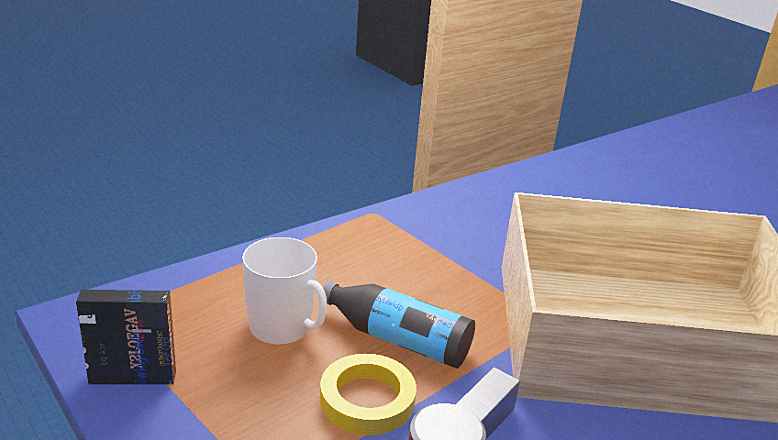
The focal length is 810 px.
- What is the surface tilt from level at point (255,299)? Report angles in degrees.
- About 87 degrees
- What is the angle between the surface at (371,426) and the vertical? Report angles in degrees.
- About 0 degrees
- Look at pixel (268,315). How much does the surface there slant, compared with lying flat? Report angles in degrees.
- About 86 degrees
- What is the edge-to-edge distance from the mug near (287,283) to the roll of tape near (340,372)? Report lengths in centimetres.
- About 5.7 cm
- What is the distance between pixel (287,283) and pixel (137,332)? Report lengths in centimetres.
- About 18.3 cm
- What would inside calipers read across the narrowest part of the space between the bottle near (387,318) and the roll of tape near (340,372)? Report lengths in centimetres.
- About 3.4 cm
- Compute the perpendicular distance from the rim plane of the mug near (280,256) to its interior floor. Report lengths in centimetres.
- About 10.6 cm
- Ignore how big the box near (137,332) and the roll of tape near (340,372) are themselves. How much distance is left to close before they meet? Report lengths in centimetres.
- About 17.5 cm
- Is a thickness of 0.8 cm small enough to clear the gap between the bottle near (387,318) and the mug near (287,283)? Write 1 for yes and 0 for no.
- 1
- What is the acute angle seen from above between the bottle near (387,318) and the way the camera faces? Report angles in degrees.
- About 65 degrees
